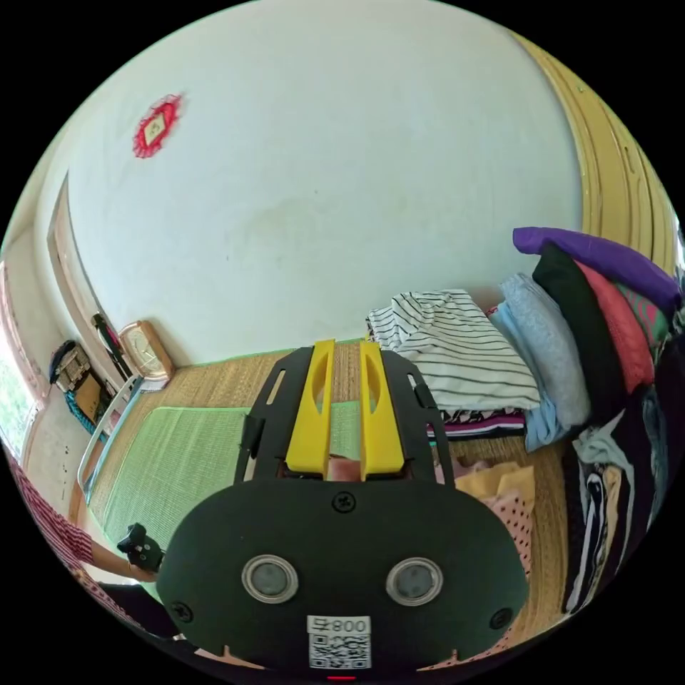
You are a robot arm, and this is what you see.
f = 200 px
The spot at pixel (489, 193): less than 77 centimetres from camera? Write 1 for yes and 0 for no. 1
